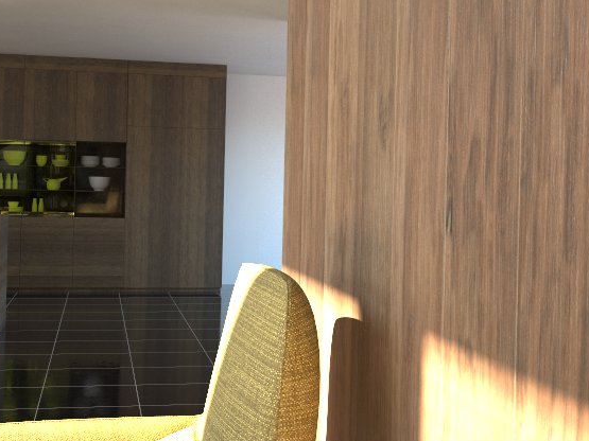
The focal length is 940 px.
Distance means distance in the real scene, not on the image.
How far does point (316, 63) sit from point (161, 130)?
8.49 metres

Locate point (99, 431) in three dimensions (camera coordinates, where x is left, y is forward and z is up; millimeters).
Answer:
(494, 2414, -535)

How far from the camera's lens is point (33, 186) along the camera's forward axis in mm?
11093

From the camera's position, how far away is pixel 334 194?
2.42 metres

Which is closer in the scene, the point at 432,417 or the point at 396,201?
the point at 432,417

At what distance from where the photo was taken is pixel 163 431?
2.46 m

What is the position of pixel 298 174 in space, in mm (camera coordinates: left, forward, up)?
(-13, 2865, 141)

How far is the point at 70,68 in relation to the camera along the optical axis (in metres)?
10.7

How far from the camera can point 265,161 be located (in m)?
12.1

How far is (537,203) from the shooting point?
1302 millimetres

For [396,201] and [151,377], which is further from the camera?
[151,377]

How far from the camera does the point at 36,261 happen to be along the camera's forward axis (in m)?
10.7

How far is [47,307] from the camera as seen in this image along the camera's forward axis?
9503 millimetres

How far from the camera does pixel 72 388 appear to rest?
5883 millimetres

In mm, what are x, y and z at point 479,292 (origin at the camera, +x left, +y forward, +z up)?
(-294, 1499, -114)

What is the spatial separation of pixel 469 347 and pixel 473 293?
0.09 m

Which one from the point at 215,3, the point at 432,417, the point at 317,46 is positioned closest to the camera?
the point at 432,417

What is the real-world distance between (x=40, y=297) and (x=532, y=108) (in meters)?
9.59

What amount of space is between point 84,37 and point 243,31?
1720mm

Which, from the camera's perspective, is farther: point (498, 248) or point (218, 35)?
point (218, 35)

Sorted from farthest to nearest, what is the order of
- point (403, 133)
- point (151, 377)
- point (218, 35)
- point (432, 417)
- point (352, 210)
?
point (218, 35)
point (151, 377)
point (352, 210)
point (403, 133)
point (432, 417)

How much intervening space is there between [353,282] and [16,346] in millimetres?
5632

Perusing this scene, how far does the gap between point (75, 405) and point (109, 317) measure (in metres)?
3.53
